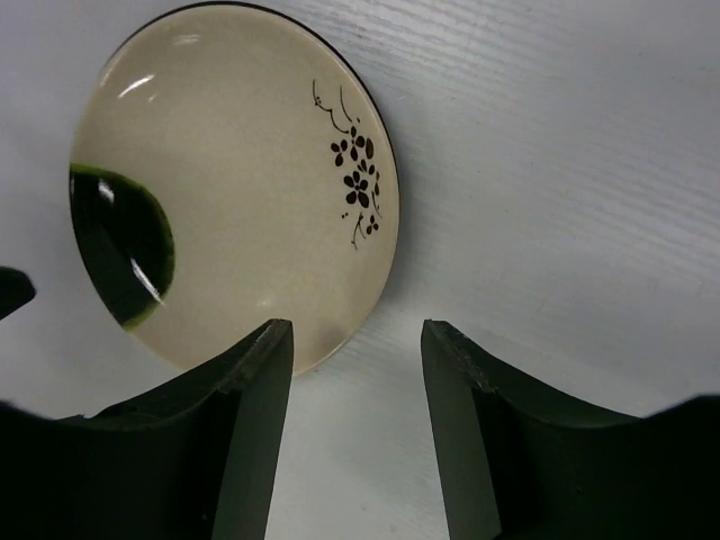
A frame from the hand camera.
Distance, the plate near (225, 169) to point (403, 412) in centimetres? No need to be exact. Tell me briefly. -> approx 13cm
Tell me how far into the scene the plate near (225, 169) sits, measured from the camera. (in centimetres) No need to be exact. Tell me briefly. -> Roughly 20cm.
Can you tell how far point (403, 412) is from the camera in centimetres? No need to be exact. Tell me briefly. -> About 20cm from the camera.
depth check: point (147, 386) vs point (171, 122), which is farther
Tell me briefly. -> I think point (147, 386).
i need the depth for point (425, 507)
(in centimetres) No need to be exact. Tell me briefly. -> The camera is 20cm from point (425, 507).
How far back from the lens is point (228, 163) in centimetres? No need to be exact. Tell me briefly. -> Somewhere near 19cm.
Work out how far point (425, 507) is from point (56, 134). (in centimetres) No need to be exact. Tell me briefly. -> roughly 25cm
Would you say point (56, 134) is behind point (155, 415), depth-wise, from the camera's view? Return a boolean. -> true
